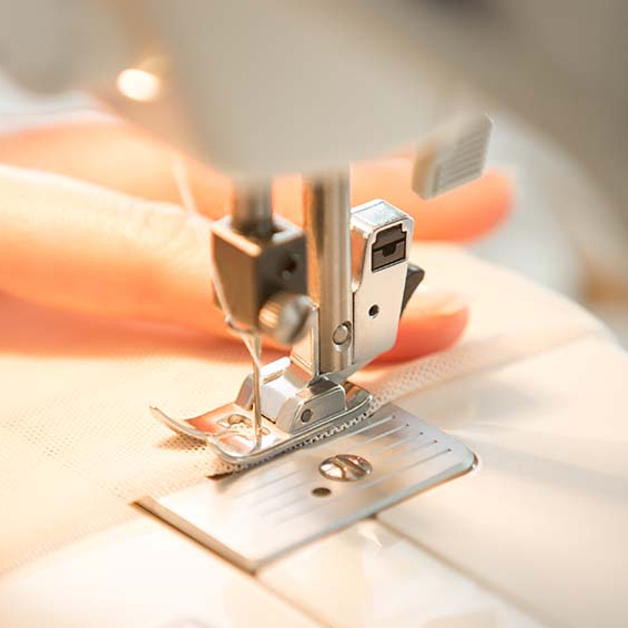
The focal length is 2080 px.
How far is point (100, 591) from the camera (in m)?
0.29
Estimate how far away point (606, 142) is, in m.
0.21
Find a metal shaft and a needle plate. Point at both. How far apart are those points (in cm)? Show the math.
Metal shaft: pixel (328, 267), depth ≈ 30.0 cm
Needle plate: pixel (315, 487), depth ≈ 30.5 cm
Gap in the image plane ≈ 3.2 cm
Depth gap = 30.5 − 30.0 = 0.5 cm
Total distance = √(gap in the image plane² + depth gap²) = √(3.2² + 0.5²) = 3.2 cm
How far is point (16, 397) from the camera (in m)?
0.33
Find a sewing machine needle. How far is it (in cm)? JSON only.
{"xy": [254, 385], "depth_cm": 30.9}
